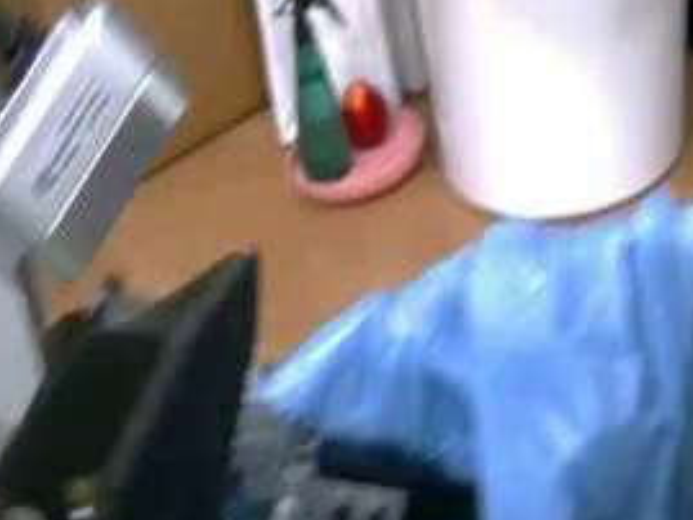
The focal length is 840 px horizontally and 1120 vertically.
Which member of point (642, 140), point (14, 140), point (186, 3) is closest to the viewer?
point (14, 140)

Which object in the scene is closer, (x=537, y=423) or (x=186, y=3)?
(x=537, y=423)

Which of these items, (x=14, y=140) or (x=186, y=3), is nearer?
(x=14, y=140)

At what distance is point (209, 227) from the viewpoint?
1291 mm

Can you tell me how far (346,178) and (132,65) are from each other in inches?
42.92

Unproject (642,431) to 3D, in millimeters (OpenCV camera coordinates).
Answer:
(78, 34, 208)

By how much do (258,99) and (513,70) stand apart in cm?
65.1

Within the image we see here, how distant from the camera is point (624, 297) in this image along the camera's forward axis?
205mm

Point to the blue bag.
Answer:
(671, 436)

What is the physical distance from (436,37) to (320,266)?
0.275 m

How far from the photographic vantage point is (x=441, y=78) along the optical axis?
43.65 inches

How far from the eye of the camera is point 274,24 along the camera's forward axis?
4.364 feet

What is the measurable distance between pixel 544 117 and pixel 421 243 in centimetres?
21.0

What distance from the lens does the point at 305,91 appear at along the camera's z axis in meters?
1.242

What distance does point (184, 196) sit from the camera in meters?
1.387

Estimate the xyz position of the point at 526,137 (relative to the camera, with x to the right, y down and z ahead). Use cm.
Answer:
(23.1, -11.6, 103.2)

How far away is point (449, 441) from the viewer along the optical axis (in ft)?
0.762

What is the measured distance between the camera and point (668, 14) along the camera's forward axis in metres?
1.013
